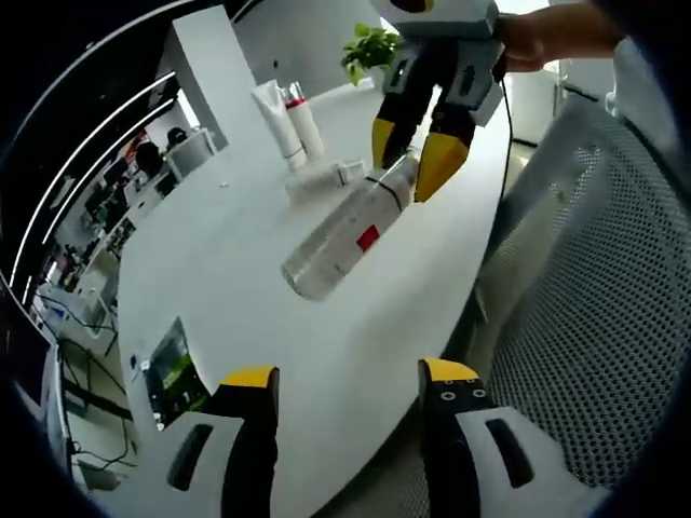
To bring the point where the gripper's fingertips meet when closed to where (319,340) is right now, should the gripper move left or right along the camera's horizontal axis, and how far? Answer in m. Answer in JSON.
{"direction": "left", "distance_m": 0.023}

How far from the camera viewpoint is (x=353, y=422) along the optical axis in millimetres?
133

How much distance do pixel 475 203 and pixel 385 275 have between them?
14.3 centimetres

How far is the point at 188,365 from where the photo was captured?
0.191m

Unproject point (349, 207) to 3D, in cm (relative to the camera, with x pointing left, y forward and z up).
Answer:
(0.0, 12.9, 2.9)

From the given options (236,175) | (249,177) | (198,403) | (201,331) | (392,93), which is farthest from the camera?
(236,175)

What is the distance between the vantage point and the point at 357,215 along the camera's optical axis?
126 millimetres

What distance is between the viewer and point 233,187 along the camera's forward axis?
1.546 feet

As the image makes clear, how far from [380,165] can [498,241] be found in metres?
0.154

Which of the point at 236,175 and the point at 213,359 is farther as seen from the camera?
the point at 236,175

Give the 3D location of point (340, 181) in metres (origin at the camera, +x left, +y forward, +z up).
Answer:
(0.014, 0.317, 0.111)

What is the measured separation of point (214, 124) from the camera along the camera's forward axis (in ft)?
6.712

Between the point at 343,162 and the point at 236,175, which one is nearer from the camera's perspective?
the point at 343,162

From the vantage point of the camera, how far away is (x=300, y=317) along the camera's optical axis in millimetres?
201

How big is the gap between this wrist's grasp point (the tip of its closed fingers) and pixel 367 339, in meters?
0.053

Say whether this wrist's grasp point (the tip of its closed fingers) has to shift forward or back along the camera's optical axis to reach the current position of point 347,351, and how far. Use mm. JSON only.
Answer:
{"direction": "forward", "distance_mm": 46}

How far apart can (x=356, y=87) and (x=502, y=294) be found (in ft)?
4.427

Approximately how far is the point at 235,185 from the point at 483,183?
50.2 cm

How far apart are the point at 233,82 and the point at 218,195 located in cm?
268.9

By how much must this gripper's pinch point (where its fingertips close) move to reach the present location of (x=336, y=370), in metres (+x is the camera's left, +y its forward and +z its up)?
(0.008, 0.038, -0.036)

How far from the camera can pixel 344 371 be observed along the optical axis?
0.524 ft

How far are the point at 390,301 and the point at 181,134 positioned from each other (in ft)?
7.650

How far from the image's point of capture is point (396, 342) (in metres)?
0.165

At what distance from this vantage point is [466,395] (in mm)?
67

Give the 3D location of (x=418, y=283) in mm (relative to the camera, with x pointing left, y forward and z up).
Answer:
(-59, 193, -21)

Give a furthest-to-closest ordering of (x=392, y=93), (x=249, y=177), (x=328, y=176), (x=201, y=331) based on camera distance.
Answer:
1. (x=249, y=177)
2. (x=328, y=176)
3. (x=201, y=331)
4. (x=392, y=93)

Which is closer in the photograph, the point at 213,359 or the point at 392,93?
the point at 392,93
